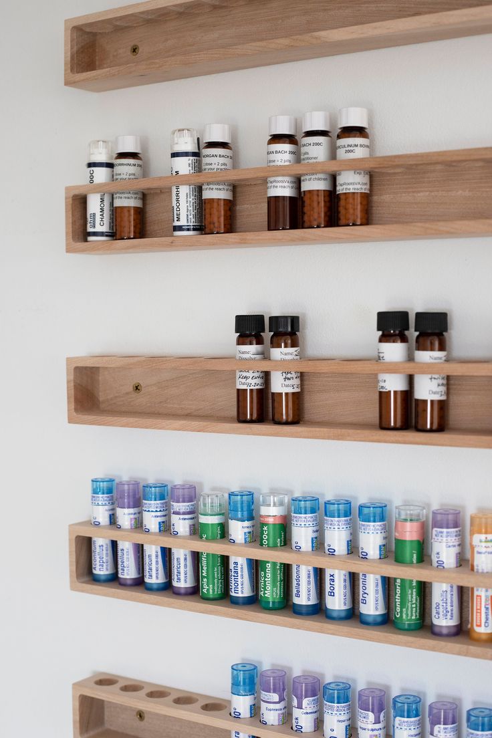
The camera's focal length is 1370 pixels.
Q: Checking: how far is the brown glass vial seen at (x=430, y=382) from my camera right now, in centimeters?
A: 65 cm
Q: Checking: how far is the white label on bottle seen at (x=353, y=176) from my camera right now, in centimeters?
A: 67 cm
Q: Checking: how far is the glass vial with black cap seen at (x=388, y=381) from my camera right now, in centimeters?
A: 66 cm
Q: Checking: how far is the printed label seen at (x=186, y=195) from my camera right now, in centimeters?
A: 71 cm
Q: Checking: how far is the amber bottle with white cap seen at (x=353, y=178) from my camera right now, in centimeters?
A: 67 cm
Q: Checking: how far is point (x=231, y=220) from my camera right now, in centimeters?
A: 72 cm
